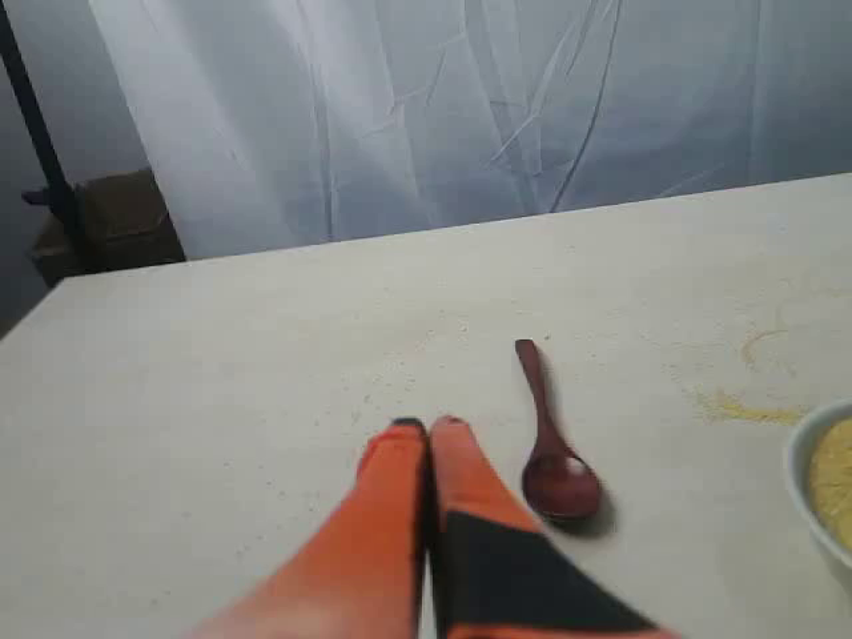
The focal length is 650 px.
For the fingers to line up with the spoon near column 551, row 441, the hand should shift 7.3 cm right.
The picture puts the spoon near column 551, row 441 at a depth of 38.4 cm.
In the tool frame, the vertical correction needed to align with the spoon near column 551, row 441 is 14.6 cm down.
